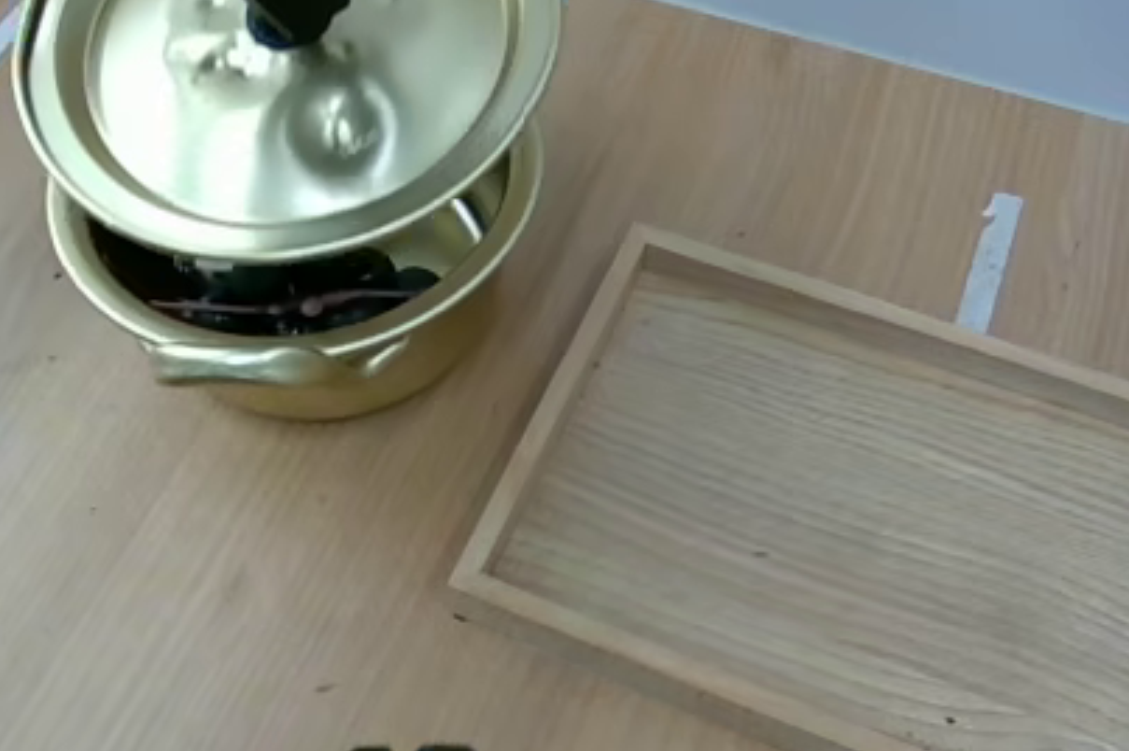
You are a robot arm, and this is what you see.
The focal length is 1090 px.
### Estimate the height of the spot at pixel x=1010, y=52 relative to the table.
0.7 inches

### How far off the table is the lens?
13.3 inches

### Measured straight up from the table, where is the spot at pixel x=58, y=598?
0.0 inches

